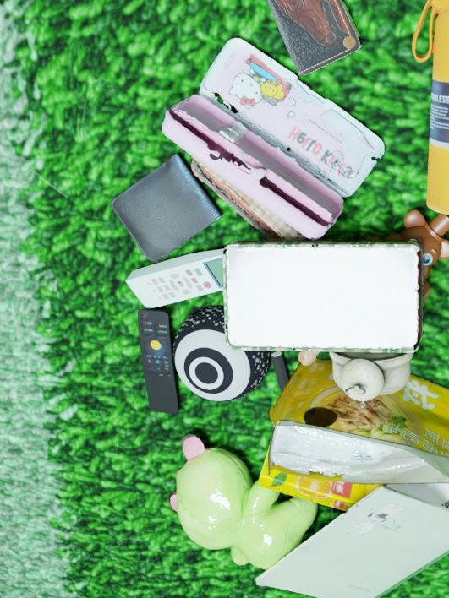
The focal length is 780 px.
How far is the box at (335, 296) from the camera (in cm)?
80.0
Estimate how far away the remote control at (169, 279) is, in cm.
91.8
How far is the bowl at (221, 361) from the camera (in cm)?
93.4
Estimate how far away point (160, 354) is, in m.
0.963
